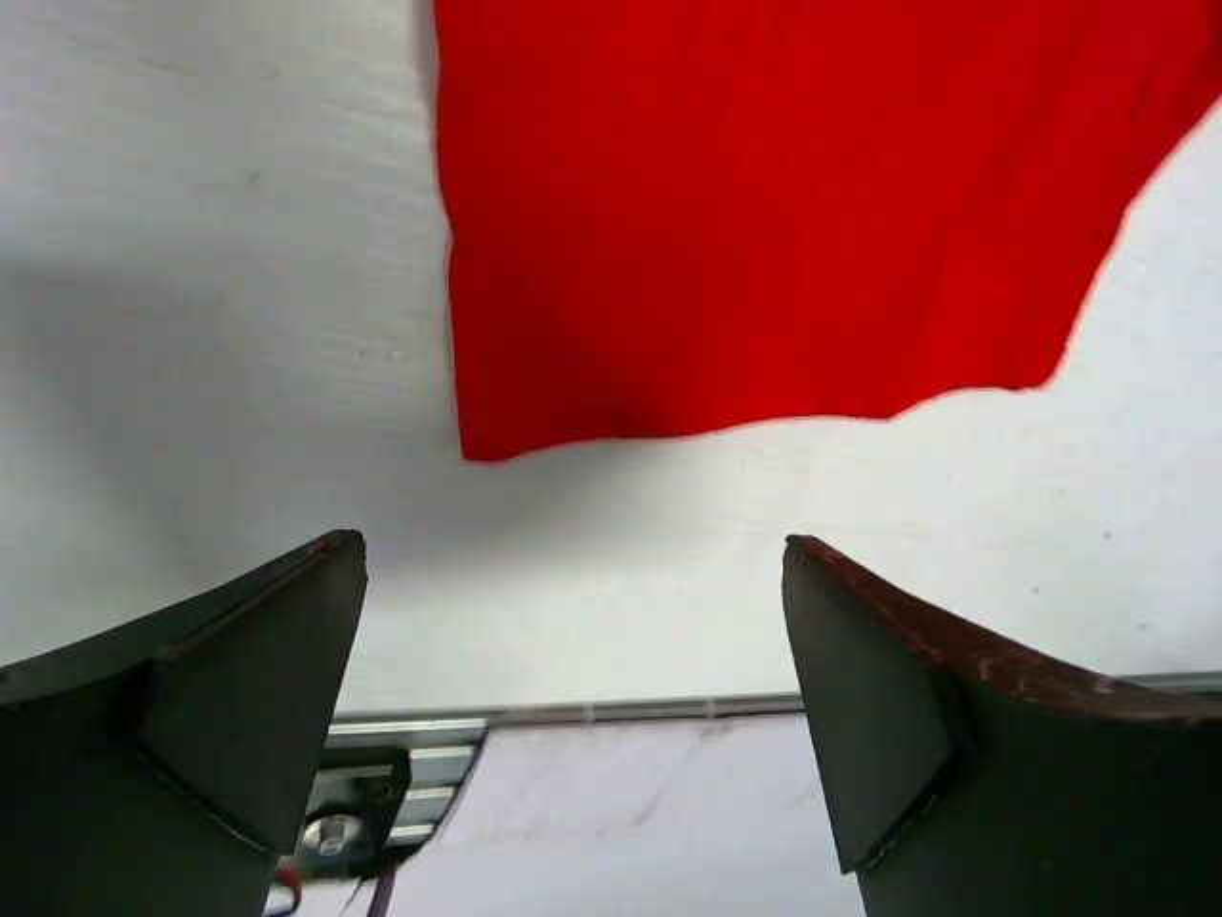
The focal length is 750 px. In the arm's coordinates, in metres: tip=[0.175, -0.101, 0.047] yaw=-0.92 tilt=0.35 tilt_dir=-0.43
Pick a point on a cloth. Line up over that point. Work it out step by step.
Cloth: at (732, 211)
Going straight down, the gripper lands at: (524, 433)
Gap right in the image ≈ 0.046 m
Gap up in the image ≈ 0.049 m
Image right, in the arm's axes = (cos(yaw), sin(yaw)) = (cos(-0.92), sin(-0.92)) = (0.606, -0.796)
Image up, in the arm's axes = (-sin(yaw), cos(yaw)) = (0.796, 0.606)
Move = gap right * image right + gap up * image up = 0.046 * (0.606, -0.796) + 0.049 * (0.796, 0.606) = (0.067, -0.007) m
Goal = tip + move = (0.175, -0.101) + (0.067, -0.007) = (0.242, -0.108) m
Length of the move = sqrt(0.067^2 + (-0.007)^2) = 0.067 m
Already lined up (within 0.02 m)? 0.067 >= 0.02, so no
